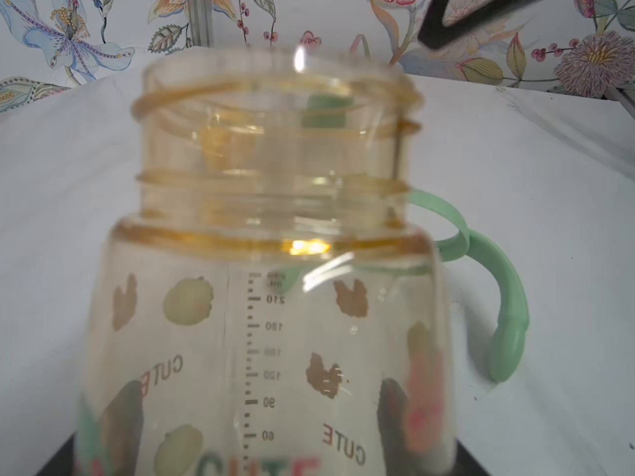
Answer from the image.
**Roughly how far is the surface at x=11, y=21 from the surface at x=403, y=384 in the actual scene?**
60.6cm

**I'd like the distance from the camera to the surface at x=11, y=21.**
37.6cm

**Can you tell how far the surface at x=29, y=228 is from the camera?**
21.3cm

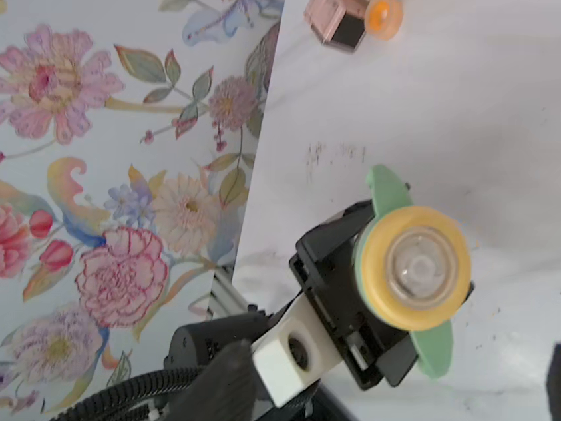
**Roughly how far is the surface at x=512, y=198 from the surface at x=323, y=38 in the actual scene?**
30.2cm

**I'd like the distance from the camera to the surface at x=384, y=127.**
52.7cm

**Can you tell how far the surface at x=331, y=186 is from the camera?**
61.9cm

